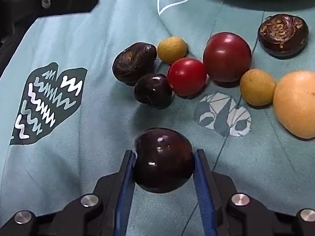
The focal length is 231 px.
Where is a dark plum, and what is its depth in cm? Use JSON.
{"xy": [163, 159], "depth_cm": 10.7}
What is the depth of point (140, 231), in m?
0.152
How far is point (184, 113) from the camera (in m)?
0.189
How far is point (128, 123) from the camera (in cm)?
20.8
